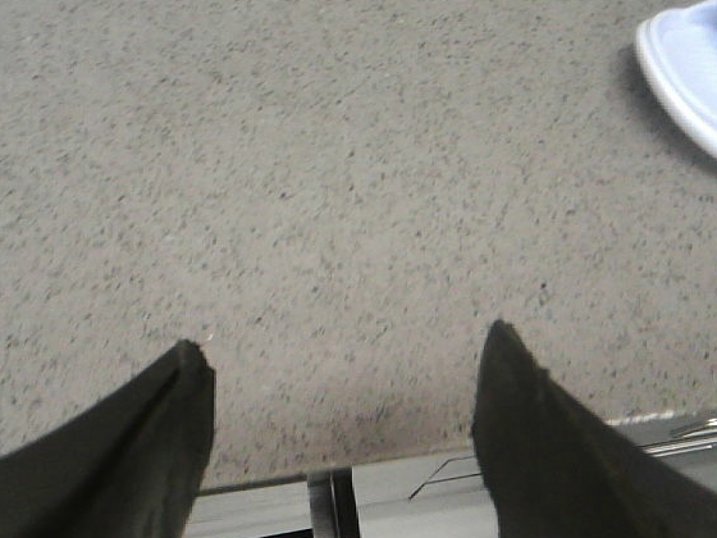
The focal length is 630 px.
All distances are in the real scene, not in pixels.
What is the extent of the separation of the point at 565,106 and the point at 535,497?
264 mm

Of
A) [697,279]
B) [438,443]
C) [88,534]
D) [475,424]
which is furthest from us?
[697,279]

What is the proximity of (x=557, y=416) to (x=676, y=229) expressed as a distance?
0.236m

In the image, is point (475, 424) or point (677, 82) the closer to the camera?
point (475, 424)

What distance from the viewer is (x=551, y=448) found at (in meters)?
0.091

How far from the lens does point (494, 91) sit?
0.323m

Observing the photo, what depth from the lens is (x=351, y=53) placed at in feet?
1.101

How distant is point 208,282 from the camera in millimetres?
285

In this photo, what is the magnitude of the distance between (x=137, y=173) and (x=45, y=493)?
26.2 centimetres

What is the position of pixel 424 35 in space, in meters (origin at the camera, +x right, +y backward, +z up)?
(0.036, -0.339, 0.127)

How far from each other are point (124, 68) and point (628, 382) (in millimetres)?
291

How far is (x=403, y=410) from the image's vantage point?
26.1cm

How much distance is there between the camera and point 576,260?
0.286 m

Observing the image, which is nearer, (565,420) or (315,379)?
(565,420)

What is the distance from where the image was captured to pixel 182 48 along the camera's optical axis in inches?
13.35

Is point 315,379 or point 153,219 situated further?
point 153,219

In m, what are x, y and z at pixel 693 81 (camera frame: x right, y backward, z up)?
(0.159, -0.299, 0.089)

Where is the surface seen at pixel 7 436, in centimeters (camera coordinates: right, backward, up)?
(-14.3, -26.0, -6.8)

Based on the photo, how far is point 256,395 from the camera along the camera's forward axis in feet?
0.868

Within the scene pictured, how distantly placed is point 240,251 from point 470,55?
16.2cm

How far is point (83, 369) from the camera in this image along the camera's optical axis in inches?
10.63

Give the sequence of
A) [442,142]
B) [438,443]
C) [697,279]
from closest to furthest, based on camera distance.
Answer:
[438,443] < [697,279] < [442,142]

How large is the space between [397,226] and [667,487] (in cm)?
22.6
